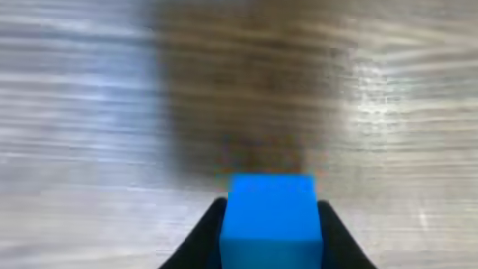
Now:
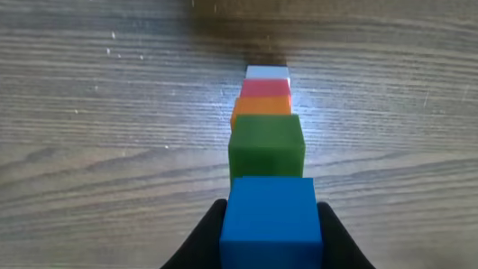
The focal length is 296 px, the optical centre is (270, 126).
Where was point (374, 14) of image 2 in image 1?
[71, 19]
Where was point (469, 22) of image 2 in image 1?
[277, 35]
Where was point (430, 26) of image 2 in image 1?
[197, 43]
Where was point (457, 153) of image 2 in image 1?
hidden
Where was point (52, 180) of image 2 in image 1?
out of view
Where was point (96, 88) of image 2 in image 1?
out of view
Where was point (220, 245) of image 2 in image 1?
on the gripper
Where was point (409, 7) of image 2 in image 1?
[137, 4]
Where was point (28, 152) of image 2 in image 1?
out of view
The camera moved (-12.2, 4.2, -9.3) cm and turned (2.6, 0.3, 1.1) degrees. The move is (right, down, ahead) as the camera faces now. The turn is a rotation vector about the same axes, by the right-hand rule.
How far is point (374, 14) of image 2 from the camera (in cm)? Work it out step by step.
Match in image 1: (71, 19)
Lens distortion: small
Corrected for the turn = (71, 19) rotated by (-2.6, -0.3, -1.1) degrees = (70, 37)
Disparity in x = 70 − 374 = -304 px
Pixels from centre = 70 − 270 = -200 px
Depth = (focal length × move right − pixels from centre × move ahead) / disparity = (296 × (-12.2) − (-200) × (-9.3)) / (-304) = (-3611.2 − 1860) / (-304) = -5471.2 / (-304) = 18.0 cm
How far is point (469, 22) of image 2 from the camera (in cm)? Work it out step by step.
Match in image 1: (277, 35)
Lens distortion: small
Corrected for the turn = (277, 35) rotated by (-2.6, -0.3, -1.1) degrees = (274, 49)
Disparity in x = 274 − 469 = -195 px
Pixels from centre = 274 − 270 = 4 px
Depth = (focal length × move right − pixels from centre × move ahead) / disparity = (296 × (-12.2) − 4 × (-9.3)) / (-195) = (-3611.2 − (-37.2)) / (-195) = -3574 / (-195) = 18.3 cm
